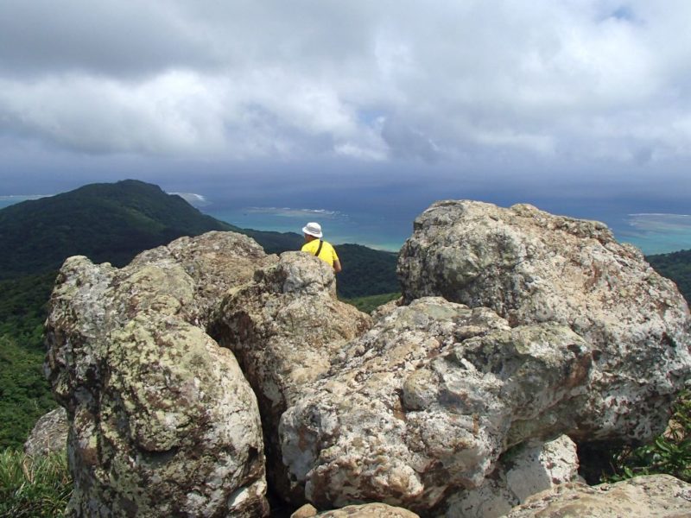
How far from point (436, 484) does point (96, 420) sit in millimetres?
4085

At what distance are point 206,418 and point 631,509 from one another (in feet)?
14.0

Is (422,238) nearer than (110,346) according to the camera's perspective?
No

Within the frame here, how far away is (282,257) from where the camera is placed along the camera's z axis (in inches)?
316

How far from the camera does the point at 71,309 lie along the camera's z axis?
25.2ft

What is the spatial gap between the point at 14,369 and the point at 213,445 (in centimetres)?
4900

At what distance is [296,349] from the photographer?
7.16 metres

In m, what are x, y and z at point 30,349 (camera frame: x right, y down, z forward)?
(-35.31, 10.12, 58.50)

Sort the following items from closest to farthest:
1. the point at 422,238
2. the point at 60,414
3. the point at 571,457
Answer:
the point at 571,457, the point at 422,238, the point at 60,414

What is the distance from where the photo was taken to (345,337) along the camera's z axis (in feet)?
24.7

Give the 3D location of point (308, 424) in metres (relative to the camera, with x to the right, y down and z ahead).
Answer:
(-0.41, 1.84, 5.81)

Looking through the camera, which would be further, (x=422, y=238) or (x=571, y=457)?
(x=422, y=238)

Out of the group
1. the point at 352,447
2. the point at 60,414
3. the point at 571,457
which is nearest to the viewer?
the point at 352,447

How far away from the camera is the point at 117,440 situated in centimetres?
581

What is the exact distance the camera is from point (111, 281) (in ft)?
26.5

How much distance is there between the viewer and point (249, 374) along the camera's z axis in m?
7.40

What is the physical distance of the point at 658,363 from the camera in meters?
7.02

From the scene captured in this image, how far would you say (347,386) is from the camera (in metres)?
6.06

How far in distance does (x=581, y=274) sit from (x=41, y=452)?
12.5 metres

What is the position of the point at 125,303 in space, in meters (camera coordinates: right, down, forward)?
(-3.18, 0.64, 7.54)

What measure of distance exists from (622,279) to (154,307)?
673cm

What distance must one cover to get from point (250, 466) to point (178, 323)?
1.98 metres
